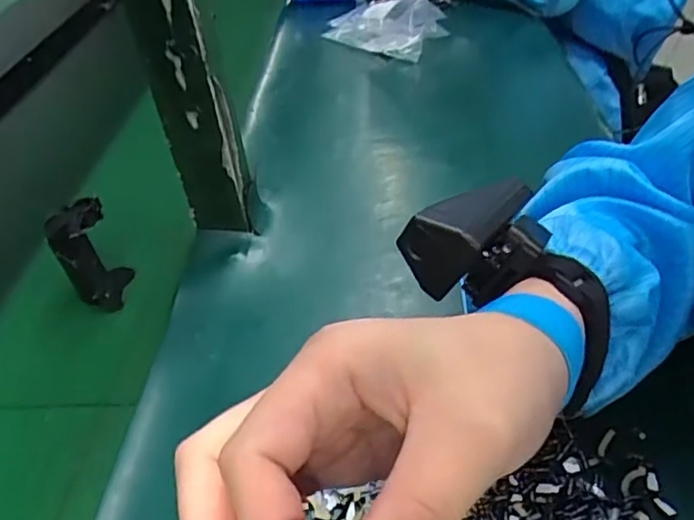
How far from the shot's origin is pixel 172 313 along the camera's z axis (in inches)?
16.58

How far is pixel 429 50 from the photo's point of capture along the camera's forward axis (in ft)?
2.384

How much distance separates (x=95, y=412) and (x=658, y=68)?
1068 millimetres

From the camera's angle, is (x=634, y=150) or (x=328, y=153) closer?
(x=634, y=150)

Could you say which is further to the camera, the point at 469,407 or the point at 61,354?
the point at 61,354

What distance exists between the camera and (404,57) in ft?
2.361

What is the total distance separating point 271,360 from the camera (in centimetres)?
38.0

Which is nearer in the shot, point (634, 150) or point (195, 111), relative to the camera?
point (634, 150)

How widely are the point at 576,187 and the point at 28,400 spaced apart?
346 mm

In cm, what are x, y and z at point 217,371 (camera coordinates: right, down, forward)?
(-7.9, 6.7, 37.0)

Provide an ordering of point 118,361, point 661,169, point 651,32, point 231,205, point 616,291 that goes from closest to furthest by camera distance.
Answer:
point 616,291
point 661,169
point 118,361
point 231,205
point 651,32

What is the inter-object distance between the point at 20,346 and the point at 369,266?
0.243m

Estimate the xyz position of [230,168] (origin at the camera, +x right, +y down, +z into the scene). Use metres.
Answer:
(-0.083, -0.065, 0.432)

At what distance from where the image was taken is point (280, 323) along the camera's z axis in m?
0.403

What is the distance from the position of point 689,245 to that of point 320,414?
0.677 ft

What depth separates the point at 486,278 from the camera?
243 millimetres

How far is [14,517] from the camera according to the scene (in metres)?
0.322

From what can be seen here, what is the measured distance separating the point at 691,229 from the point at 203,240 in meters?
0.326

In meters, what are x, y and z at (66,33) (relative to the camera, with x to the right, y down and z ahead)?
(-0.421, -0.340, 0.914)

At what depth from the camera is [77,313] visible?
437 millimetres

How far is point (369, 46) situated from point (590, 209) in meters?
0.516

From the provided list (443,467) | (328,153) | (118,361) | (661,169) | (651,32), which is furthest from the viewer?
(651,32)

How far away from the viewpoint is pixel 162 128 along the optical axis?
16.19 inches
